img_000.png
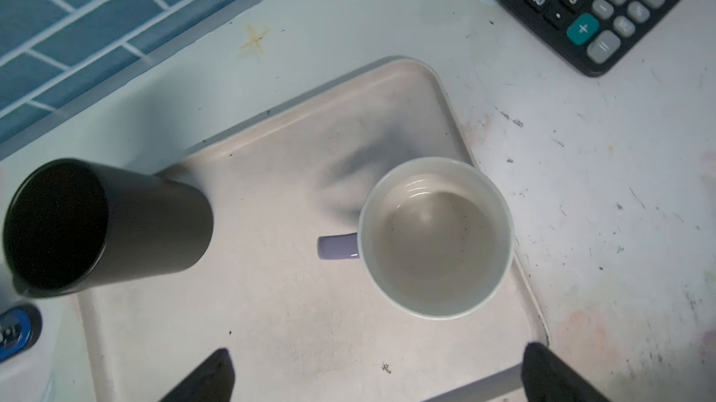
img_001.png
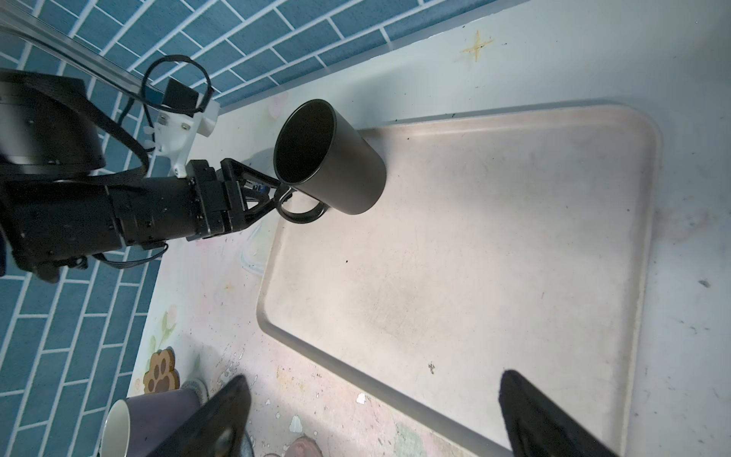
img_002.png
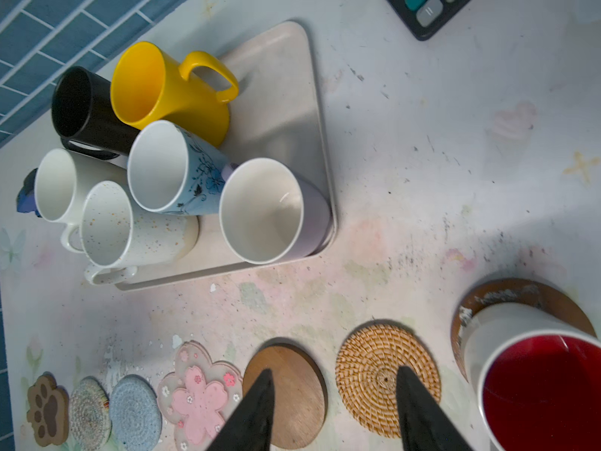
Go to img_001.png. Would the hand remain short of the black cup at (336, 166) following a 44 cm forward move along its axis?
no
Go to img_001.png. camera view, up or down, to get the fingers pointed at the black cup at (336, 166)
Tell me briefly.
Up, toward the black cup at (336, 166).
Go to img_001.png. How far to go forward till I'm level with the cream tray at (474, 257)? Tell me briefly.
Estimated 14.3 cm.
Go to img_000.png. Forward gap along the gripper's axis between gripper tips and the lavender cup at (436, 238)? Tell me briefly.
Approximately 14.6 cm.
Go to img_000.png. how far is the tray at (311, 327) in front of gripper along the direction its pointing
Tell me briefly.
Approx. 11.8 cm.
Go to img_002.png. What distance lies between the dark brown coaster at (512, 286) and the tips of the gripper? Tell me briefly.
Approximately 20.9 cm.
